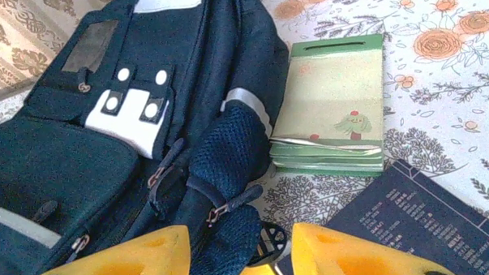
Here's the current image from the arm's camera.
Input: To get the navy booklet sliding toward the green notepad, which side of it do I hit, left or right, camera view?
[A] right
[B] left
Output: A
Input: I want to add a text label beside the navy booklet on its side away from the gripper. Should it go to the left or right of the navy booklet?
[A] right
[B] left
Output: A
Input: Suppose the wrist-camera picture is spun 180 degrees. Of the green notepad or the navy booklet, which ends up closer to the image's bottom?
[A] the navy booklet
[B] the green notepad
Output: B
